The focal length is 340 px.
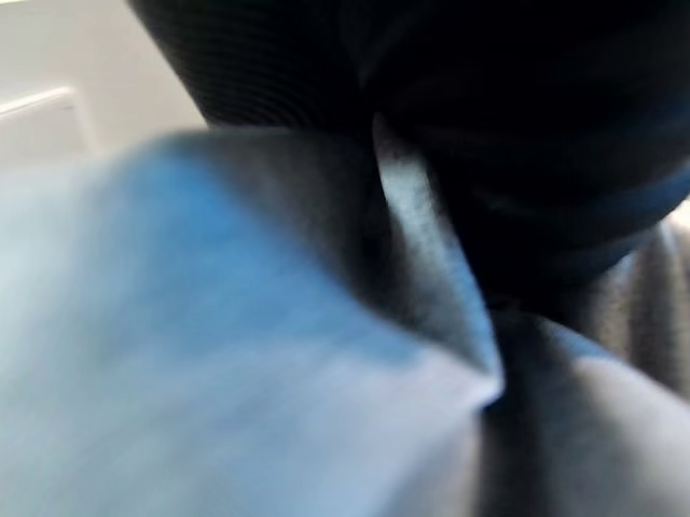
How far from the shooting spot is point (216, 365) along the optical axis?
0.206 feet

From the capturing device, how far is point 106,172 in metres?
0.09

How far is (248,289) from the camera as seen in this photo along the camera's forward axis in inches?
2.80

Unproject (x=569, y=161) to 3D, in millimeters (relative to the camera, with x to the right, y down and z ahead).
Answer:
(38, -21, 59)

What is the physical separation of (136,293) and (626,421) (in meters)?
0.10

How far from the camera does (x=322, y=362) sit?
0.206 ft

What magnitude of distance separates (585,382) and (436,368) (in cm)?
2.9

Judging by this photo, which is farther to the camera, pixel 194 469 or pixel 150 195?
pixel 150 195

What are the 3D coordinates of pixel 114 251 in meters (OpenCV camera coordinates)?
(-0.055, -0.006, 0.078)

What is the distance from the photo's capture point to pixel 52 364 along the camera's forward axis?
0.218 ft

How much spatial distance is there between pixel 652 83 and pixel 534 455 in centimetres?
6.1

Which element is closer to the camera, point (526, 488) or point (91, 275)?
point (526, 488)

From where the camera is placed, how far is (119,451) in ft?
0.18

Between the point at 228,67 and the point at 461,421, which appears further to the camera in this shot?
the point at 228,67

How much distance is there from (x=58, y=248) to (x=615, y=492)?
0.396 ft

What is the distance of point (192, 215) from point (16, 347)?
0.04 metres

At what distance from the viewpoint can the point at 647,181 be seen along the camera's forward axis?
0.06 meters

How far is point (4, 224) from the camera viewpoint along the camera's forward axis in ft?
0.29

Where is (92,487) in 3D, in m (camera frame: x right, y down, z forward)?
(-0.039, 0.032, 0.051)

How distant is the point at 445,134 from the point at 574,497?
2.53 inches

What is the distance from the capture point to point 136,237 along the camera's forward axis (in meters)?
0.08
